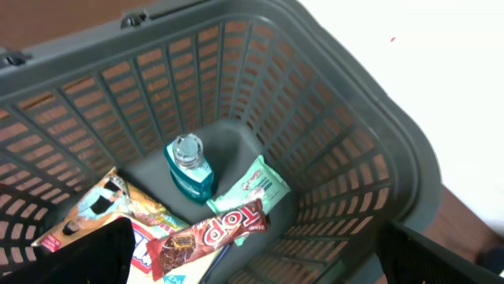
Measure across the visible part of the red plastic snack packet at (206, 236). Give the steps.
Physical size ≈ 16.8 cm
Edge pixels: (152, 261), (263, 211)
Apparent size = √((263 - 152)² + (261 - 211)²) = 122 px
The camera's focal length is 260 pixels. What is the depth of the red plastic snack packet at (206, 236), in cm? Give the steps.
Distance = focal length · physical size / apparent size = 260 · 16.8 / 122 = 35.8 cm
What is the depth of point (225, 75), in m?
0.378
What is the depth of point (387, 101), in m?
0.247
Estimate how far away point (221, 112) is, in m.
0.459
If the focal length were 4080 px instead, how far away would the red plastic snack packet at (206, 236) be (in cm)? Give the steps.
Distance = focal length · physical size / apparent size = 4080 · 16.8 / 122 = 561.8 cm
